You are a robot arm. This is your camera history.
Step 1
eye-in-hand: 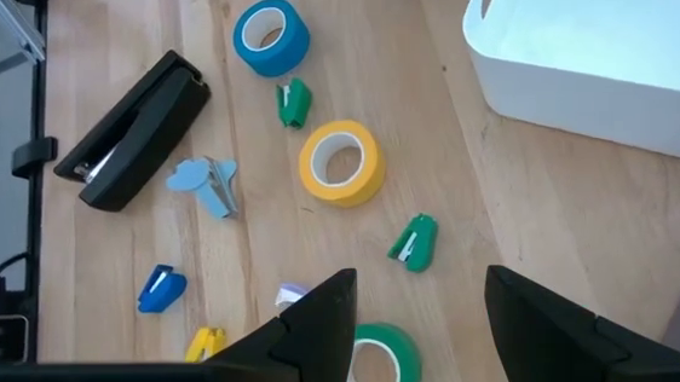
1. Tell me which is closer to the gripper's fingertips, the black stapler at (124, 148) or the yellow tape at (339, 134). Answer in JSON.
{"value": "yellow tape"}
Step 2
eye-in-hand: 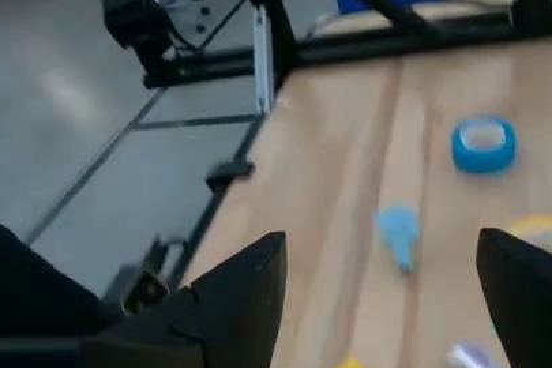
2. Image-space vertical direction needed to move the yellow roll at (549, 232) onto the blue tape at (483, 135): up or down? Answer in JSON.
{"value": "up"}
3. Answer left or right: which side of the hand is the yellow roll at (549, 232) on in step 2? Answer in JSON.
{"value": "right"}
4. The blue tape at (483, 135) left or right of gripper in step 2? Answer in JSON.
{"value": "right"}
